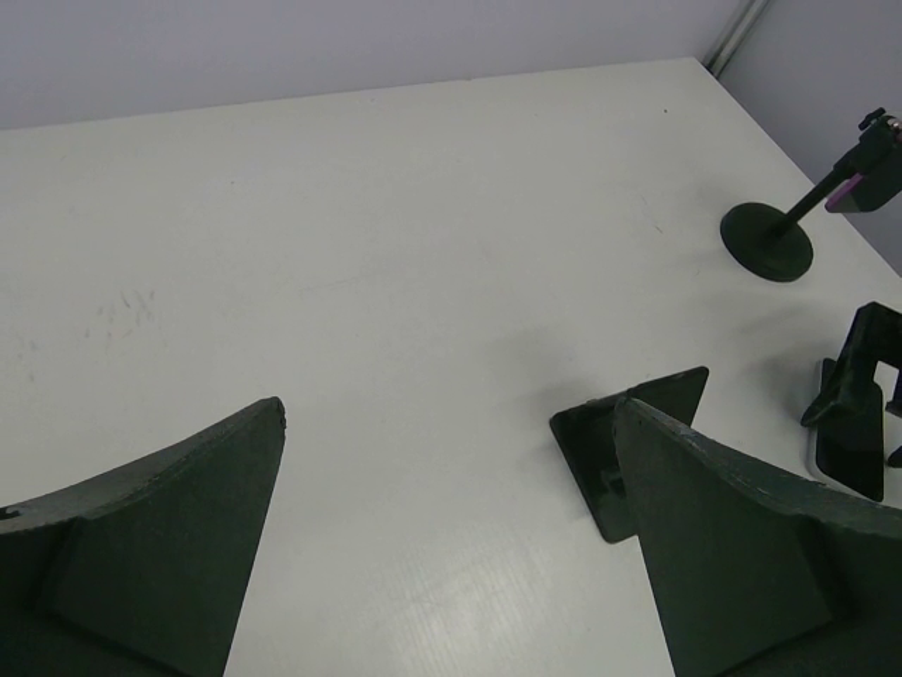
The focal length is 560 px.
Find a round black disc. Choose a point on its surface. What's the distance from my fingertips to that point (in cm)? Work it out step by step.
Where the fingertips would meet: at (448, 411), depth ≈ 14.9 cm
Round black disc: at (781, 260), depth ≈ 62.9 cm
Ahead = object depth − fingertip depth = 62.9 − 14.9 = 48.0 cm
Right of the fingertips ≈ 37.7 cm
Down from the fingertips ≈ -11.7 cm
Distance = √(ahead² + right² + down²) = √(48.0² + 37.7² + (-11.7)²) = 62.1 cm
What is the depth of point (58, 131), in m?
0.523
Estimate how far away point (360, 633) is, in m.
0.369
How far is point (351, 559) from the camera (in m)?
0.390
